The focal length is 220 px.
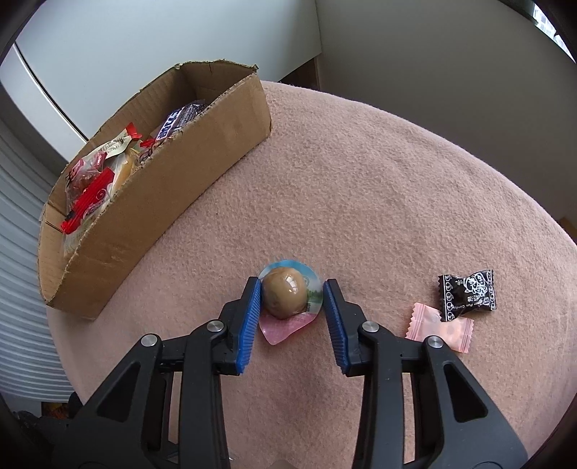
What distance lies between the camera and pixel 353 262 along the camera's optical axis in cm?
12.5

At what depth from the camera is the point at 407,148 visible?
0.15 metres

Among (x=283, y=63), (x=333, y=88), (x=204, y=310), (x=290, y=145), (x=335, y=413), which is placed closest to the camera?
(x=335, y=413)

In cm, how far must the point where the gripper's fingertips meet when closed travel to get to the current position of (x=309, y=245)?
2.8

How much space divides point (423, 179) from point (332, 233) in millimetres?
81

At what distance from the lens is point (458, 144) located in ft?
1.54

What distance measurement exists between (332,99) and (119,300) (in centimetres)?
26.5

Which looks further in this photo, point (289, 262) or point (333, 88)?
point (333, 88)

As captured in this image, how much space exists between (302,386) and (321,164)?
14.6 cm

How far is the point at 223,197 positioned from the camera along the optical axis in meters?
0.16

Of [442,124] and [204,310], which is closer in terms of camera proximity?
[204,310]

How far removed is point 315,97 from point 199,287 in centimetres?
19.9

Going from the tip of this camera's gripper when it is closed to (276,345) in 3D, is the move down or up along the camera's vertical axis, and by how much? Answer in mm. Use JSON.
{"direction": "down", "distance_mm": 29}

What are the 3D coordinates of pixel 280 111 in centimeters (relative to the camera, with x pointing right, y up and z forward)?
(-0.9, 11.1, 19.3)

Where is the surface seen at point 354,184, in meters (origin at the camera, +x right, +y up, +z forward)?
(0.044, 0.029, 0.146)

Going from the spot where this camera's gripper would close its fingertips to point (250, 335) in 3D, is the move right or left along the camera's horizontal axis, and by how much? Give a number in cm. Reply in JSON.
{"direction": "left", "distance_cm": 1.7}

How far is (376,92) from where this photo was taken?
521 millimetres

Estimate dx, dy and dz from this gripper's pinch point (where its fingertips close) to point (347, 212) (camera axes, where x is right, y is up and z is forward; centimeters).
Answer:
(3.6, 4.6, 0.9)

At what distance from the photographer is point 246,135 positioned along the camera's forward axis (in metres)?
0.16

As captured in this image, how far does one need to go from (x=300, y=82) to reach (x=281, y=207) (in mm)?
647

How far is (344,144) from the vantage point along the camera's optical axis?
0.16 metres

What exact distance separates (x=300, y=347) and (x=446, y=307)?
0.09 m

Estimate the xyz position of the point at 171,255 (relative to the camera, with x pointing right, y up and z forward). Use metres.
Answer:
(-0.086, -0.020, 0.146)

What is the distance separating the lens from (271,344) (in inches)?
4.41

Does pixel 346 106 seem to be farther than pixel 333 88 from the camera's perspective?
No

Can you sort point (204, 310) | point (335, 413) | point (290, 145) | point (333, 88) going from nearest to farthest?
point (335, 413)
point (204, 310)
point (290, 145)
point (333, 88)

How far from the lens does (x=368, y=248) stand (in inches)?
4.98
